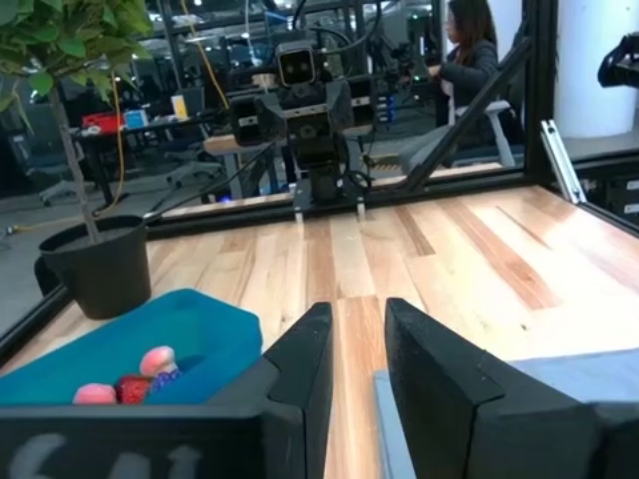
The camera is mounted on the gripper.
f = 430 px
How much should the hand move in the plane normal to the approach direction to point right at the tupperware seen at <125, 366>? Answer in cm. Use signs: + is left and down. [18, 18]
